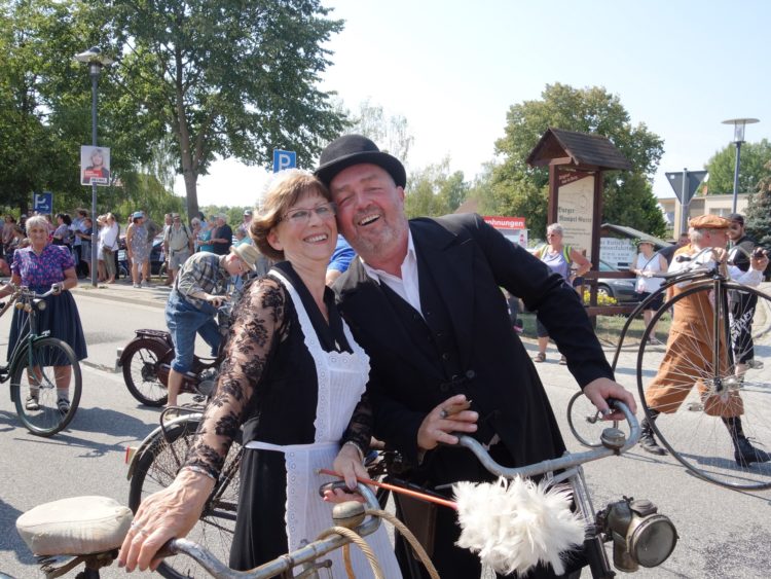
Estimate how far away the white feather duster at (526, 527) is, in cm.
144.1
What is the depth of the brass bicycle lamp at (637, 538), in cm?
158.9
